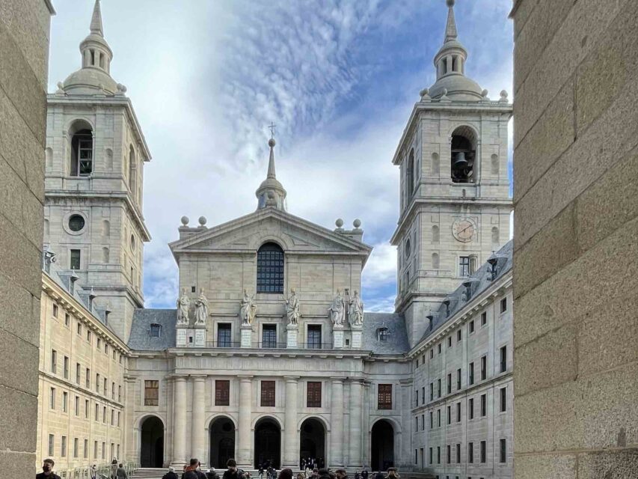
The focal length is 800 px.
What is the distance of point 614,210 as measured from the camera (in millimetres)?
4562

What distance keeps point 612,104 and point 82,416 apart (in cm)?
4630

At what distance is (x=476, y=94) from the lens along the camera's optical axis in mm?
63486

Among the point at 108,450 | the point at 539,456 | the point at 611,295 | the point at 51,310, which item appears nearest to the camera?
the point at 611,295

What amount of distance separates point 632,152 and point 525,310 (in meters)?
2.11

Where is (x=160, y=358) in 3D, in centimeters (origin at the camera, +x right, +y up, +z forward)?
(-1192, -897, 5972)

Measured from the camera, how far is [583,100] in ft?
16.7

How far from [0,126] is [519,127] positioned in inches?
156

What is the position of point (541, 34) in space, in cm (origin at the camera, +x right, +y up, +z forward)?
(164, 152, 605)

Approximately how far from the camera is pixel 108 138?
6031cm

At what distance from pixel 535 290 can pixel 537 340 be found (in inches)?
14.3

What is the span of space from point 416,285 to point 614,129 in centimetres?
5603

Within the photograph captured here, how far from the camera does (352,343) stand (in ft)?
196

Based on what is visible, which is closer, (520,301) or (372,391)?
(520,301)

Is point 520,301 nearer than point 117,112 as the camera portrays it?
Yes

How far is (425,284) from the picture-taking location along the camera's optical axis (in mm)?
60083

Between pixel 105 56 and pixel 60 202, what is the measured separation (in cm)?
1358

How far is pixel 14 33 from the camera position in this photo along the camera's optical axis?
5.74m

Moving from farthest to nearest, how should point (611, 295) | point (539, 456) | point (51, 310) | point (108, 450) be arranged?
1. point (108, 450)
2. point (51, 310)
3. point (539, 456)
4. point (611, 295)

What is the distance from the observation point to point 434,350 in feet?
176

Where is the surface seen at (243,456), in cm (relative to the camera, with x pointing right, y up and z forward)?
(-542, -1553, 5726)

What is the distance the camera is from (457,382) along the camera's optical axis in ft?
155
